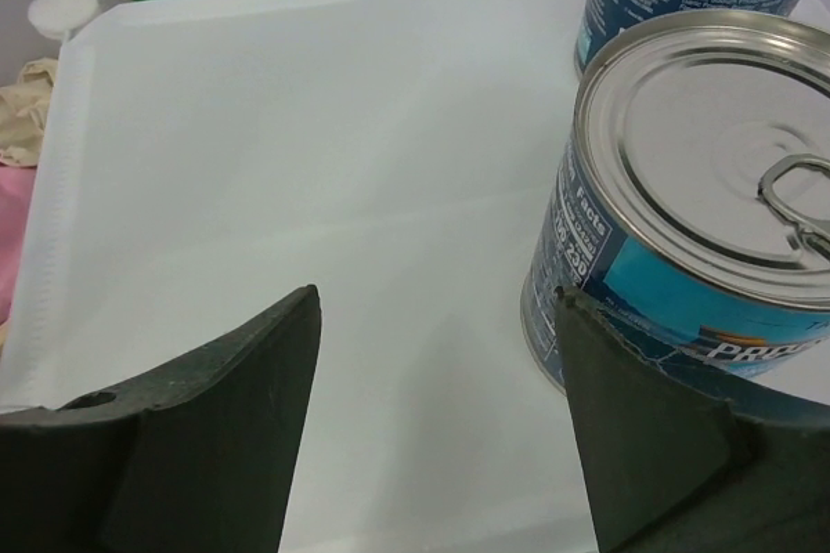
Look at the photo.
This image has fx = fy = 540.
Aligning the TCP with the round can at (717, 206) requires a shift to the right.
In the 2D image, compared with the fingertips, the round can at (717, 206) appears higher.
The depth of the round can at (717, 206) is 113 mm.
